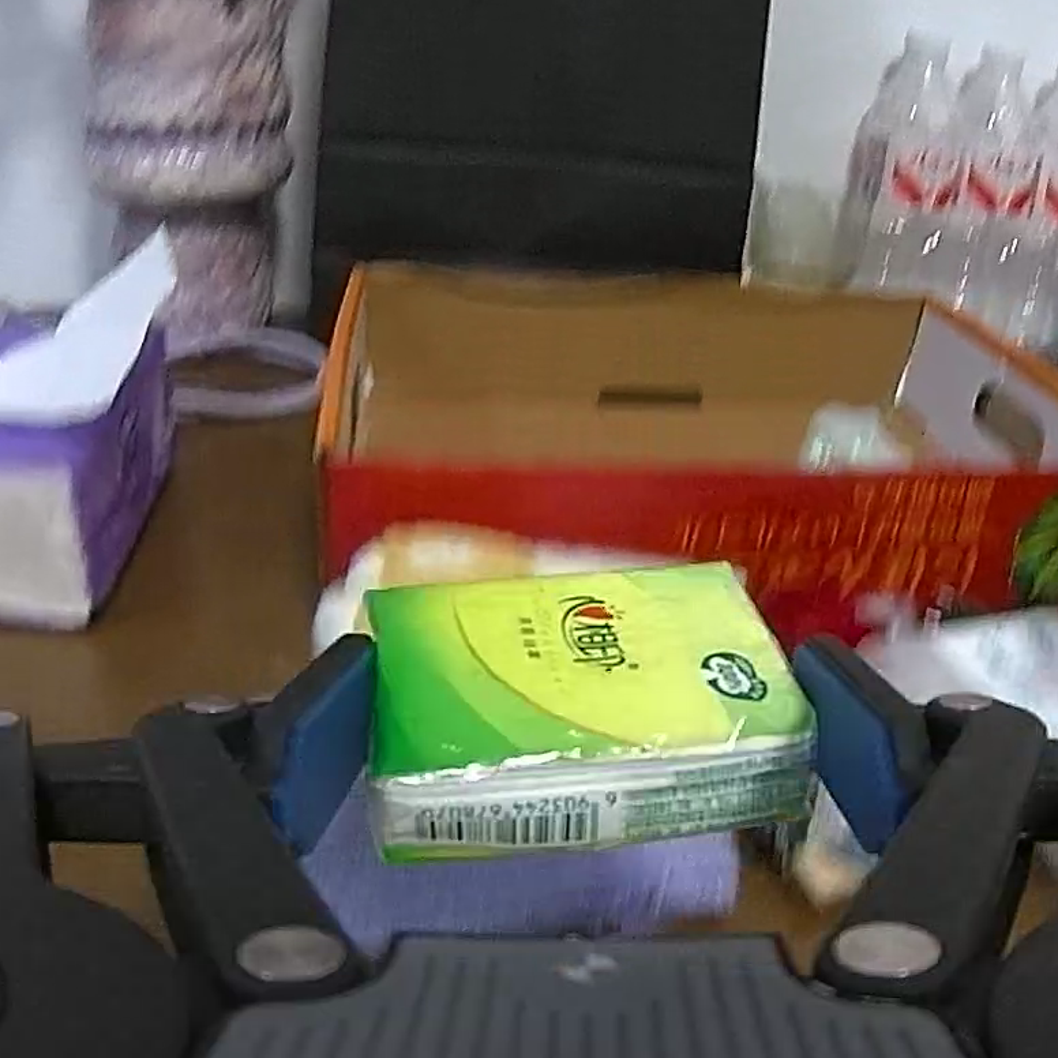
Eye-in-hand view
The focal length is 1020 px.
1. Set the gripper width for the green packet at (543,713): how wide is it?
The green packet at (543,713) is approximately 5.9 cm in width.
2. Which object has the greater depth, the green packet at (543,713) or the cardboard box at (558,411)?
Of the green packet at (543,713) and the cardboard box at (558,411), the one farther from the camera is the cardboard box.
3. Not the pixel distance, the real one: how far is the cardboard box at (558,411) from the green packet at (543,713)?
From the cardboard box at (558,411) to the green packet at (543,713) it is 41.2 cm.
